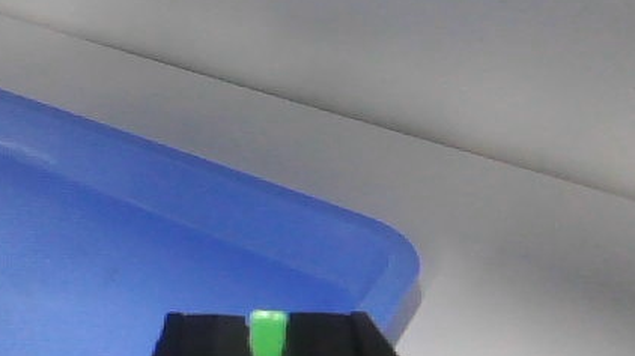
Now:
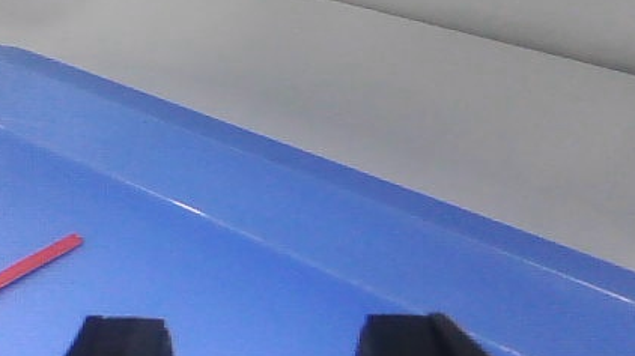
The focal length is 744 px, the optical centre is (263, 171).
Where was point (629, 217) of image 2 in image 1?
[385, 207]
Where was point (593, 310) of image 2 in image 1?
[337, 232]
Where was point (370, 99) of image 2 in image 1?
[233, 137]
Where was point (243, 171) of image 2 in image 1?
[138, 161]
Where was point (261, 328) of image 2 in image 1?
[142, 249]
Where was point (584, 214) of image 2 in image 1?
[358, 204]
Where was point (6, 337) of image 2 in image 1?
out of view
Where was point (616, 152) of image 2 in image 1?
[387, 174]
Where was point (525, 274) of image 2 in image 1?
[302, 214]
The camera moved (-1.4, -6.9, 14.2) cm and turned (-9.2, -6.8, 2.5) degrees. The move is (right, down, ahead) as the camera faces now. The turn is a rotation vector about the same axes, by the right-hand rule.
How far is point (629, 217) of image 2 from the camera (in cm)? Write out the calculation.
In image 1: (385, 207)
Lens distortion: small
Corrected for the turn = (385, 207) rotated by (9.2, 6.8, -2.5) degrees = (478, 79)
Parallax in x = 478 - 629 = -151 px
Pixels from centre = 478 - 263 = 215 px
Depth = (focal length * move right - pixels from centre * move ahead) / parallax = (744 * (-1.4) - 215 * 14.2) / (-151) = (-1041.6 - 3053) / (-151) = -4094.6 / (-151) = 27.1 cm
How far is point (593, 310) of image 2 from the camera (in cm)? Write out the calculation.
In image 1: (337, 232)
Lens distortion: small
Corrected for the turn = (337, 232) rotated by (9.2, 6.8, -2.5) degrees = (428, 107)
Parallax in y = 107 - 310 = -203 px
Pixels from centre = 107 - 171 = -64 px
Depth = (focal length * move down - pixels from centre * move ahead) / parallax = (744 * (-6.9) - (-64) * 14.2) / (-203) = (-5133.6 - (-908.8)) / (-203) = -4224.8 / (-203) = 20.8 cm
